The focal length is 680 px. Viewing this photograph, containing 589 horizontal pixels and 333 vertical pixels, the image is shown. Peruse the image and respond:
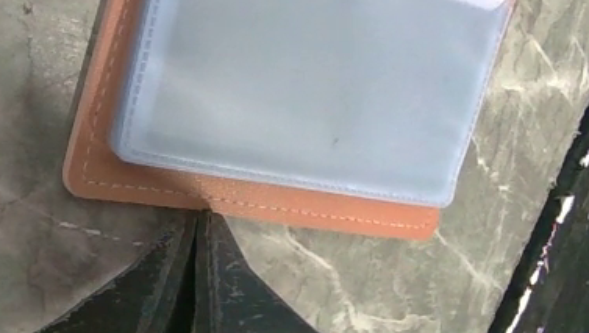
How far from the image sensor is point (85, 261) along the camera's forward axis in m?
0.140

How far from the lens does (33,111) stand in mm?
122

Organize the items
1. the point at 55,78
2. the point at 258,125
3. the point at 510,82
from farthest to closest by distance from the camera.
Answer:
the point at 510,82 → the point at 258,125 → the point at 55,78

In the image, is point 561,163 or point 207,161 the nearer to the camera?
point 207,161

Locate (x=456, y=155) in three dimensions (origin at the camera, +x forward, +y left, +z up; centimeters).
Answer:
(17.6, -4.1, 0.3)

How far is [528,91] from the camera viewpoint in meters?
0.204

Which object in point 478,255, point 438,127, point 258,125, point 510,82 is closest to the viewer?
point 258,125

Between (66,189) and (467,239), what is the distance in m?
0.130

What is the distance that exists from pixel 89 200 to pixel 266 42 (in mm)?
48

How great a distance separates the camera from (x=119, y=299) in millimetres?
91

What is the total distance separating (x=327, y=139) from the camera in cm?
15.2

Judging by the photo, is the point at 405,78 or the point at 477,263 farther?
the point at 477,263

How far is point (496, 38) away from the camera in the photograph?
0.168 meters

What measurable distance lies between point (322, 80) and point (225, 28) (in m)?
0.026

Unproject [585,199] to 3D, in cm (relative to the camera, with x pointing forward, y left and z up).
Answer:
(24.3, -9.9, -1.1)

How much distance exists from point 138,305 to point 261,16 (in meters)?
0.067

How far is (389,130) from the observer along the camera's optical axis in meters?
0.161

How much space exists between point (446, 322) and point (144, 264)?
143 millimetres

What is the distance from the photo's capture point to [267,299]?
9.3 centimetres

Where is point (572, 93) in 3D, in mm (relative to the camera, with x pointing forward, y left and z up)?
(217, -85, 23)

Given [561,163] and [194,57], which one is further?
[561,163]

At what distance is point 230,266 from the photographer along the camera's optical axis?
0.348ft

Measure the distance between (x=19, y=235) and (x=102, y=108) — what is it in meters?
0.030
